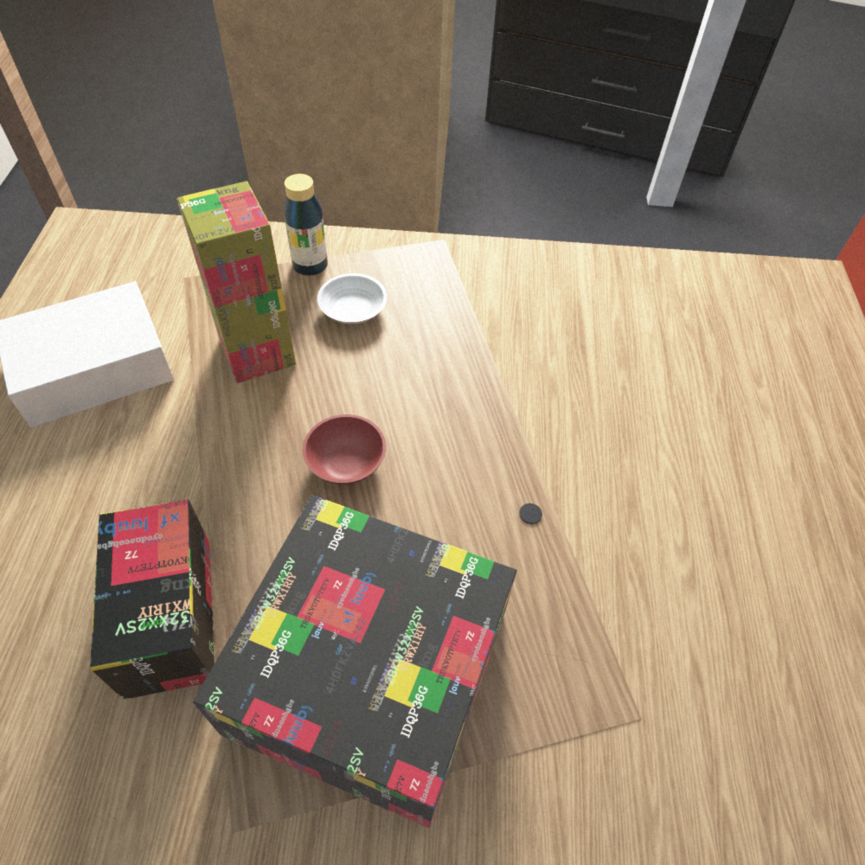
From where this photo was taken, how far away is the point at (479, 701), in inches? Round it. 22
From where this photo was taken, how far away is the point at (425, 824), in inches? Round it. 20
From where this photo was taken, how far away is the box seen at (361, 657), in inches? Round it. 19
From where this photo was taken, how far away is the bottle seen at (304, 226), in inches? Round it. 31
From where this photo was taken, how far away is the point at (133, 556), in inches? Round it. 22
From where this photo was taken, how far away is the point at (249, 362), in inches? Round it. 29
